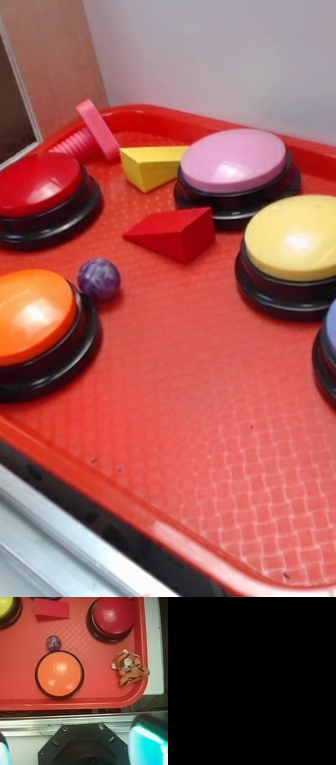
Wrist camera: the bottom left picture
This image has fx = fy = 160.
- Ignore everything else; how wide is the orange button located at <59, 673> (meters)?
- About 0.080 m
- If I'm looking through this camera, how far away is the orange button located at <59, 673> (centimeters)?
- About 26.2 cm
